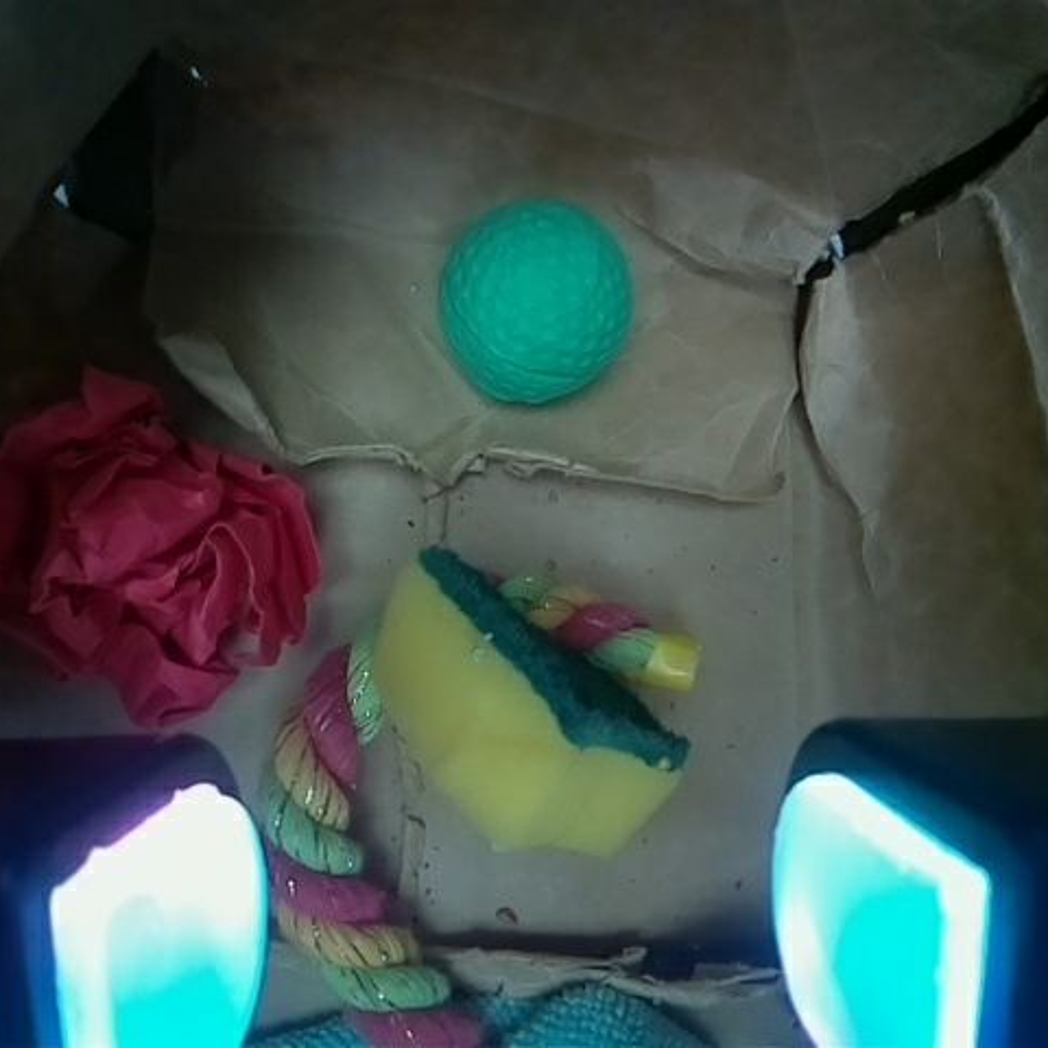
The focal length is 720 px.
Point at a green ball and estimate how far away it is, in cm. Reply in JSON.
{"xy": [538, 284], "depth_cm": 13.5}
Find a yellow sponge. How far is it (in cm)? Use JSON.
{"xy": [538, 743], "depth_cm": 11.0}
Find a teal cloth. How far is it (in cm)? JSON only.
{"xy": [586, 1016], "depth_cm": 13.7}
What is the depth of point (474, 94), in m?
0.146
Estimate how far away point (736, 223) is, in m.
0.165
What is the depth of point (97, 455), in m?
0.111
